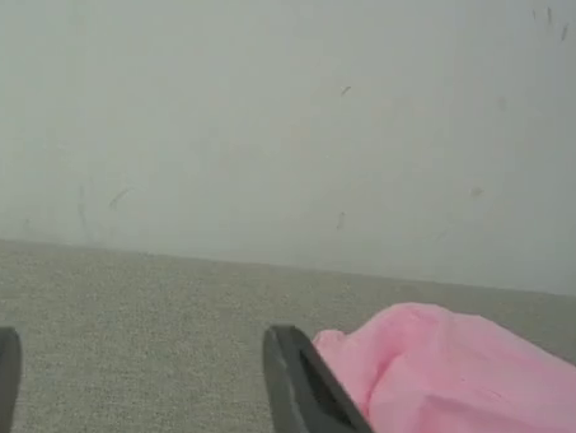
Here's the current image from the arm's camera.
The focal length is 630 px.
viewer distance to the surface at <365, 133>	629 mm
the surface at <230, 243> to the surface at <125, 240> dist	111 mm
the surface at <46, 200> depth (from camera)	611 mm
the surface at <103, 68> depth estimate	566 mm
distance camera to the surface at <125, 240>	640 mm
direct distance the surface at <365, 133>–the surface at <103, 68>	255 mm
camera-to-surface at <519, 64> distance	621 mm
